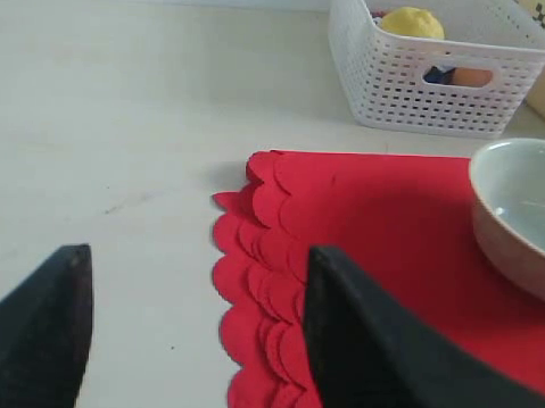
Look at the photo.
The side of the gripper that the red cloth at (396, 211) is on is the right.
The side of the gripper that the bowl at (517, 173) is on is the right.
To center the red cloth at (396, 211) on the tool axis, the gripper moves 136 mm right and 114 mm down.
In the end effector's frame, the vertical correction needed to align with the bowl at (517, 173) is 87 mm down.
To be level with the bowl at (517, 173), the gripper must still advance 251 mm.
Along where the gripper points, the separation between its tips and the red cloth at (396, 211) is 247 mm.
